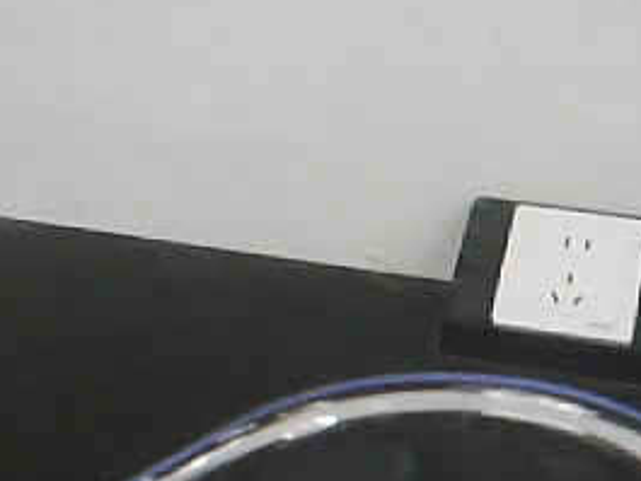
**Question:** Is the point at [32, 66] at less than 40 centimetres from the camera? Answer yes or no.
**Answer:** no

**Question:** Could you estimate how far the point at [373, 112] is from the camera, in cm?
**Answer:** 78.1 centimetres

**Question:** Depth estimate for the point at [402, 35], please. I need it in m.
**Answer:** 0.752 metres

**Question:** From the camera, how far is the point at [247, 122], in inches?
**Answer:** 32.1 inches

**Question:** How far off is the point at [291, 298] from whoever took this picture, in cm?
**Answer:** 79.6 centimetres

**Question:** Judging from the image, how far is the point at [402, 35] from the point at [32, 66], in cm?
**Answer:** 26.5 centimetres

